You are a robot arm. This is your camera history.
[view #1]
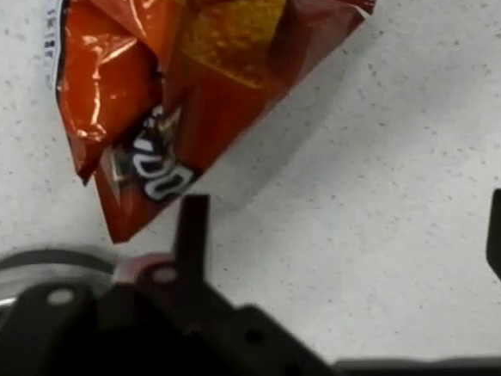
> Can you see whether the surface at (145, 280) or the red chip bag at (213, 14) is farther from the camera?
red chip bag at (213, 14)
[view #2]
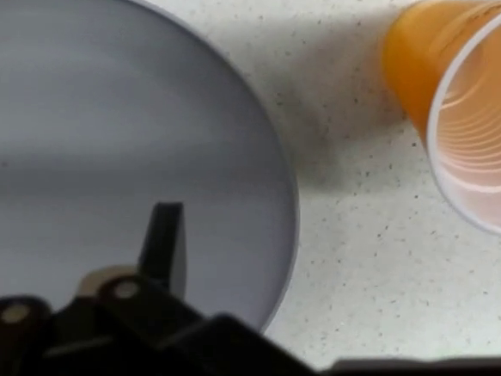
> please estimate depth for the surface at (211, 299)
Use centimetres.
36.8
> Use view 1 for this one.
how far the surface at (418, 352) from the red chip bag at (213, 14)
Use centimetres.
32.4
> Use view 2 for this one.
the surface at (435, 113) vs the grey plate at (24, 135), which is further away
grey plate at (24, 135)
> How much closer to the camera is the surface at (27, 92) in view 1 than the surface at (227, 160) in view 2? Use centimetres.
6.0
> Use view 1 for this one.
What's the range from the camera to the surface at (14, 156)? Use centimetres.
29.5
